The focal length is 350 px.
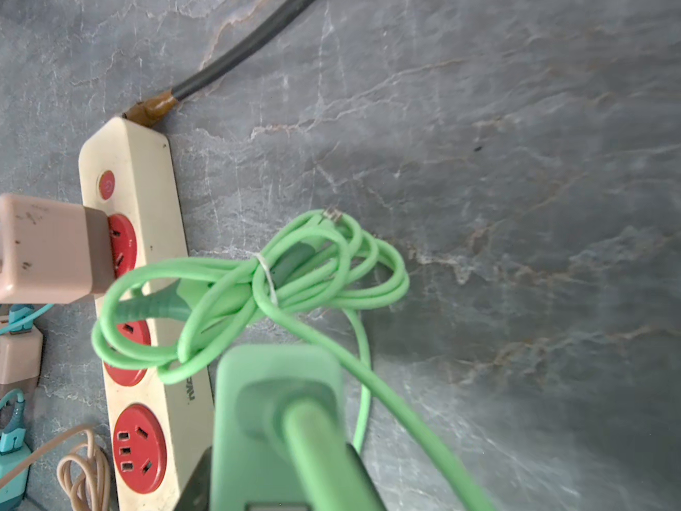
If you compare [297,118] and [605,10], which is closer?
[605,10]

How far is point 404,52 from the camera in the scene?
14.2cm

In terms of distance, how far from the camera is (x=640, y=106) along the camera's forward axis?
116 mm

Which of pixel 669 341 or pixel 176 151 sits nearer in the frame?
pixel 669 341

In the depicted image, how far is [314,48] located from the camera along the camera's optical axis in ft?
0.517

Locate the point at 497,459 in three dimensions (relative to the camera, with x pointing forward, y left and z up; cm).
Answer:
(12.2, -4.9, -6.2)

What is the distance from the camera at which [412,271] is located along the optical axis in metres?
0.136

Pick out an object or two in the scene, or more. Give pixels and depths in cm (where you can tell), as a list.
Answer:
- green charger [276, 428]
- strip [143, 182]: 16.3 cm
- green lead [276, 279]

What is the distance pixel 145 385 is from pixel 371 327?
0.106 meters

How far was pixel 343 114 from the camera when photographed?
150 mm

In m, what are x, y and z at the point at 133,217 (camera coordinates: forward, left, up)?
(0.156, 0.102, 0.017)

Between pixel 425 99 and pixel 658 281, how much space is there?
8.6 centimetres

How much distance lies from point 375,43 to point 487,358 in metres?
0.119

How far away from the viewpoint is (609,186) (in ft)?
0.386

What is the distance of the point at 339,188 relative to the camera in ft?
0.488

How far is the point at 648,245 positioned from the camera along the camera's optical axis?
0.113 metres

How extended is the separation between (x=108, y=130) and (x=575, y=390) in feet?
0.733

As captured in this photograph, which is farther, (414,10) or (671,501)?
(414,10)
